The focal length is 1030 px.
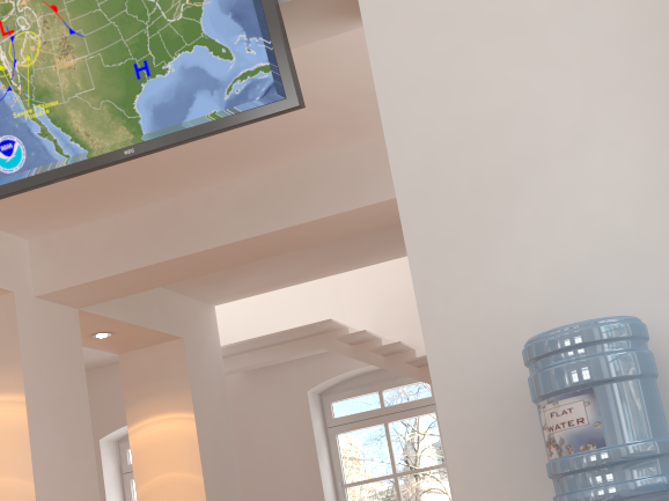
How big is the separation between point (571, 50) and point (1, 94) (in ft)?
7.05

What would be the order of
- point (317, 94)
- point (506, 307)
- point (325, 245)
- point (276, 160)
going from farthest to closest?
point (325, 245)
point (276, 160)
point (317, 94)
point (506, 307)

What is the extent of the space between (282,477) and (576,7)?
24.9 ft

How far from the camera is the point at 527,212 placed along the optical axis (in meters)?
3.40

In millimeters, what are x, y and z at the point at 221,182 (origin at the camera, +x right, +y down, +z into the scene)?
(-711, -430, 6639)

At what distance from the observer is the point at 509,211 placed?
11.2ft

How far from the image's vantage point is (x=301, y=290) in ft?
34.9

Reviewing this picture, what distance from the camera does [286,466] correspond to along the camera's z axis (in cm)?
1030

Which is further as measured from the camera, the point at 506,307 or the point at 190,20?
the point at 190,20

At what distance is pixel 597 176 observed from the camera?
3342 mm

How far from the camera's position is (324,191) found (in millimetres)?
6403

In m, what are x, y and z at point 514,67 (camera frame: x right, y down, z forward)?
(0.62, -0.63, 3.53)

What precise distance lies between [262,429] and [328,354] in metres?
1.03

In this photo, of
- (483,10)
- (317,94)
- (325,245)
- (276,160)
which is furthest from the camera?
(325,245)

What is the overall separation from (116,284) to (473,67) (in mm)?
4025

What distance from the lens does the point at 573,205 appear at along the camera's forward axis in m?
3.35

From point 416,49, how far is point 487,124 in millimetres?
398

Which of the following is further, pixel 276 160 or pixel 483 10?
pixel 276 160

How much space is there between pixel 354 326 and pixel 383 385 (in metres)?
0.69

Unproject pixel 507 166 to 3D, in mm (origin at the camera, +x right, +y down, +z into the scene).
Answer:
(586, -286, 3459)

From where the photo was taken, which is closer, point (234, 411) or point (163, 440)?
point (163, 440)

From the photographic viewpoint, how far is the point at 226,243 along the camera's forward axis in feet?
21.5

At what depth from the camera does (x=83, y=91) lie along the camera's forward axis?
3.96 m
